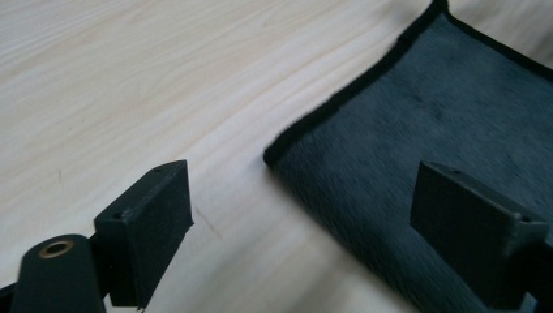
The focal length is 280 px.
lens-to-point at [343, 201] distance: 13.1 centimetres.
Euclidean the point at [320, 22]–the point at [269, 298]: 19.7 centimetres.
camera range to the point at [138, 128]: 15.9 centimetres.
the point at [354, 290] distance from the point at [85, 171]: 14.1 centimetres.
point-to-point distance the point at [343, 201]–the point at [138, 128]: 11.8 centimetres.
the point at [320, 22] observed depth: 22.0 centimetres.
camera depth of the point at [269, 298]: 11.6 centimetres.
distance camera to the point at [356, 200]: 13.1 centimetres.
